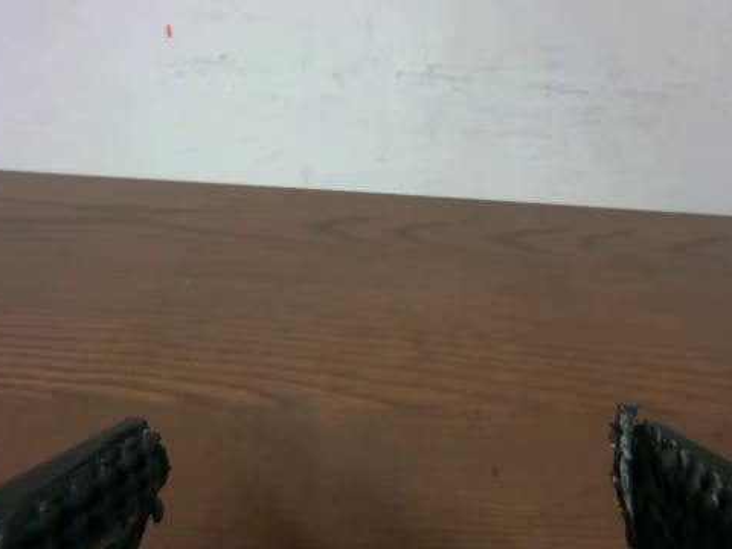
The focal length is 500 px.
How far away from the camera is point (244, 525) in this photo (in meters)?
0.256

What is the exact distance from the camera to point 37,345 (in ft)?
1.216

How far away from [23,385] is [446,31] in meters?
0.498

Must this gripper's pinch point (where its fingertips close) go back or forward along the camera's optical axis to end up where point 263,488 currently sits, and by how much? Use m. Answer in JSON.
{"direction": "forward", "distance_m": 0.178}

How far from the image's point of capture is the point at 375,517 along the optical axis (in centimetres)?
26.0

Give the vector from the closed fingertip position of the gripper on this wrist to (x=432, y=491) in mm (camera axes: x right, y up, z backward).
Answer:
(32, -87, -178)

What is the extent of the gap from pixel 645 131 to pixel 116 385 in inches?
24.32

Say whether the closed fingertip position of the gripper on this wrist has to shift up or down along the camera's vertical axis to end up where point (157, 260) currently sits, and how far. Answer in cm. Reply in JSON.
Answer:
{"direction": "up", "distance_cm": 4.7}

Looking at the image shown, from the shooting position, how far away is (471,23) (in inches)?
20.72

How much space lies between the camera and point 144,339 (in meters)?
0.378

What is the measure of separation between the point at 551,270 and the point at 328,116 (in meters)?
0.308

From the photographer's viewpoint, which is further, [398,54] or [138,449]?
[398,54]

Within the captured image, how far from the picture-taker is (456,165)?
0.610m

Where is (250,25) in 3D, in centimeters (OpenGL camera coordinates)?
(-12.2, 26.6, -53.3)

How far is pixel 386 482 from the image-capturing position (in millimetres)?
277

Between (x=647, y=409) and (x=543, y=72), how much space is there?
0.394m

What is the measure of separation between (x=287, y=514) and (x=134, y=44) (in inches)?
20.17

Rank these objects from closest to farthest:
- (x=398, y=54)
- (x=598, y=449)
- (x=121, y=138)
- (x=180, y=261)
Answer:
(x=598, y=449) → (x=180, y=261) → (x=398, y=54) → (x=121, y=138)

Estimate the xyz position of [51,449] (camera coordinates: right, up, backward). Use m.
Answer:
(-0.180, -0.100, -0.294)

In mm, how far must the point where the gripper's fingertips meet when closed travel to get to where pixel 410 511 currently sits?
192

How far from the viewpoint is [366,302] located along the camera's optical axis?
0.424 meters

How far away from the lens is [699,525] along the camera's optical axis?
7.4 cm

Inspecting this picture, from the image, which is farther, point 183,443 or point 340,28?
point 340,28

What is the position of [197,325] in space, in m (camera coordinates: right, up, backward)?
(-0.130, -0.040, -0.393)

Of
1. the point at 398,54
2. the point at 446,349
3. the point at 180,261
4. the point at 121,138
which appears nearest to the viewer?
the point at 446,349

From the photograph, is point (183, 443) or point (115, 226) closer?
point (183, 443)

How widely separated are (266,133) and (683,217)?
52.7 centimetres
